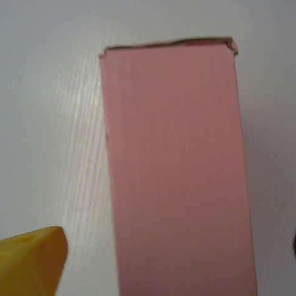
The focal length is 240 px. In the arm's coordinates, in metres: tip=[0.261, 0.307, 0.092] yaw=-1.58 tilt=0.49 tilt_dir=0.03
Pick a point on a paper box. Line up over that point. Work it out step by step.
Paper box: pixel (177, 173)
Spot straight below the gripper: (183, 239)
Offset right in the image ≈ -0.001 m
Offset up in the image ≈ 0.027 m
Image right, in the arm's axes = (cos(yaw), sin(yaw)) = (cos(-1.58), sin(-1.58)) = (-0.009, -1.000)
Image up, in the arm's axes = (-sin(yaw), cos(yaw)) = (1.000, -0.009)
Move = offset right * image right + offset up * image up = -0.001 * (-0.009, -1.000) + 0.027 * (1.000, -0.009) = (0.027, 0.001) m
Target = tip + move = (0.261, 0.307) + (0.027, 0.001) = (0.288, 0.308) m
Length of the move = sqrt(0.027^2 + 0.001^2) = 0.027 m
Lined up before the move (within 0.02 m)? 0.027 >= 0.02, so no
